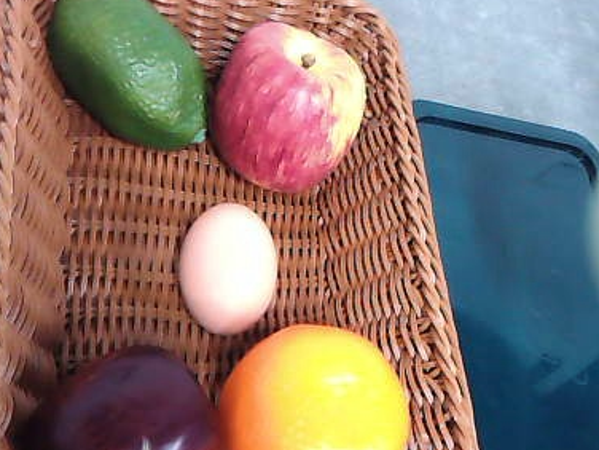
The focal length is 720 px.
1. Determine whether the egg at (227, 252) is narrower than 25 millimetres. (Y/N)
N.
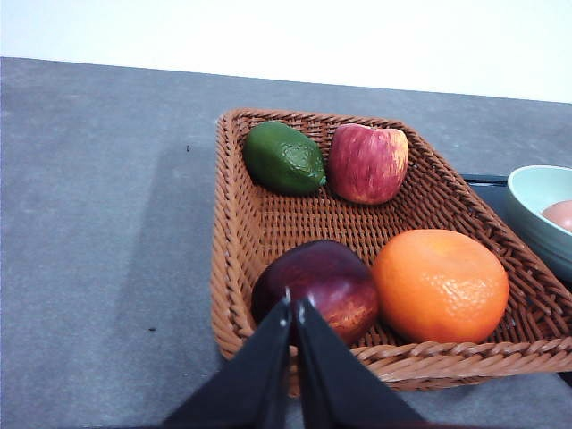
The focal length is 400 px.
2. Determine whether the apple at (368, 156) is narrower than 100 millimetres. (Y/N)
Y.
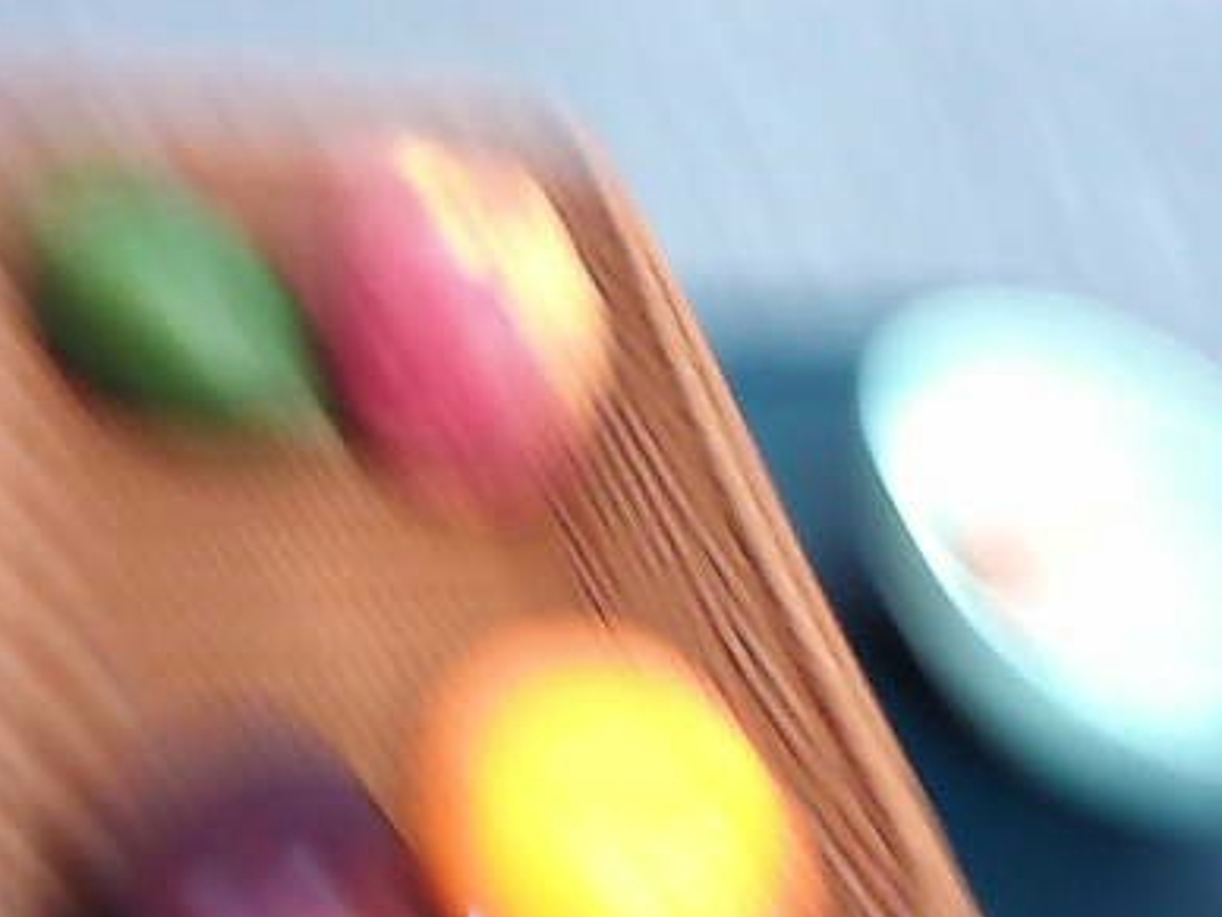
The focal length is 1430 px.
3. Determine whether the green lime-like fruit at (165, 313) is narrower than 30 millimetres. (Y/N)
N.
